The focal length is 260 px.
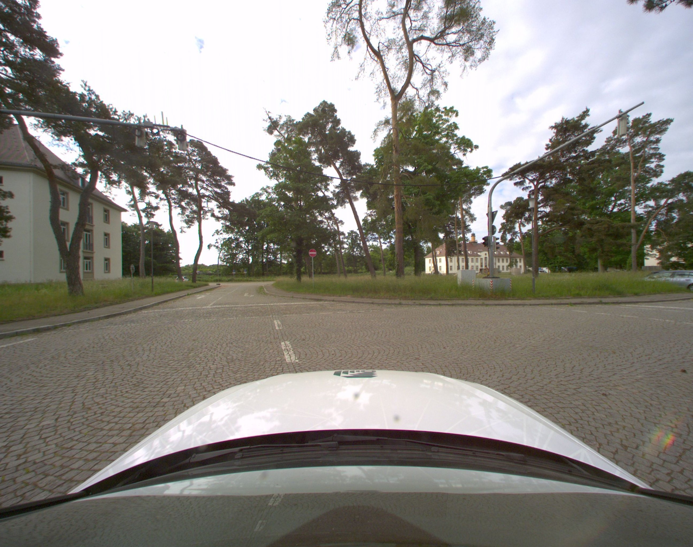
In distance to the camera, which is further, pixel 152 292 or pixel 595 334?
pixel 152 292

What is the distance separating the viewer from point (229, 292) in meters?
24.5

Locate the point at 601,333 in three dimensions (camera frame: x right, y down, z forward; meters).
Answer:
(5.83, 1.42, 6.05)

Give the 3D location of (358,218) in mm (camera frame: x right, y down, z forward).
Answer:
(642, -5098, 25086)

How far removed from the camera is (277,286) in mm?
28130

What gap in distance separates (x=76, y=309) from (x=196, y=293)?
11.0m

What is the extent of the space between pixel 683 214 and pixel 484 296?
6353cm

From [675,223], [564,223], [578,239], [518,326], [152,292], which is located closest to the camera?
[518,326]

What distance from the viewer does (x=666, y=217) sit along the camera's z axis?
50402 millimetres

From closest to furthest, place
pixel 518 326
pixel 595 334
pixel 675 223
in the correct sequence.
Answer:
pixel 595 334 < pixel 518 326 < pixel 675 223

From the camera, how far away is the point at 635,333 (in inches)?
237

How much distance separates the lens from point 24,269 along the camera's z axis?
2482 centimetres

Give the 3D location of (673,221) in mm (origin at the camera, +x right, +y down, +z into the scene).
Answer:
(72694, -11340, 58532)

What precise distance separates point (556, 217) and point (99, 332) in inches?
1366

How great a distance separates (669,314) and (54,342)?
17.7 m

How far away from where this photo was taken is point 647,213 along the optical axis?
56534 millimetres

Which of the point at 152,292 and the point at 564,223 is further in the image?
the point at 564,223

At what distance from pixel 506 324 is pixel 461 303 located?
554 centimetres

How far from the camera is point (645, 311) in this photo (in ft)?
30.2

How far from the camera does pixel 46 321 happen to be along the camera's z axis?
29.4 ft

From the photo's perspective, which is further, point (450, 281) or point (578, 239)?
point (578, 239)

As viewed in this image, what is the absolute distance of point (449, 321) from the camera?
787 cm

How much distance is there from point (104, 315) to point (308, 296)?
1007 cm
